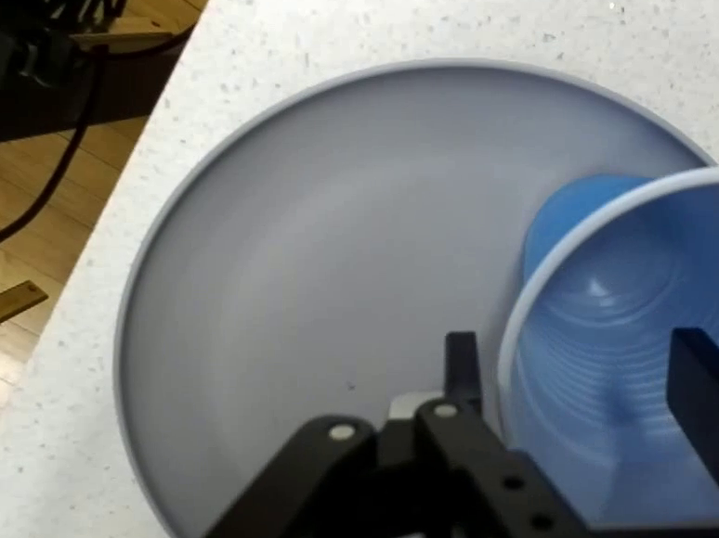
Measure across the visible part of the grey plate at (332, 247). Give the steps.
Actual size ≈ 22.7 cm
Edges: (116, 375), (678, 133)
Size in the image = √((678 − 116)² + (375 − 133)²) = 612 px
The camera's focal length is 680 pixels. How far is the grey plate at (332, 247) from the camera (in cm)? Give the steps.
Distance = focal length × actual size ÷ size in the image = 680 × 22.7 ÷ 612 = 25.2 cm
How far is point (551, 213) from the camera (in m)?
0.246
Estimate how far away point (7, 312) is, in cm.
45.6
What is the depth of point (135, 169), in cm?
25.0
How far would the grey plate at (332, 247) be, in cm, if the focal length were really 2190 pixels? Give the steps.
Distance = focal length × actual size ÷ size in the image = 2190 × 22.7 ÷ 612 = 81.2 cm
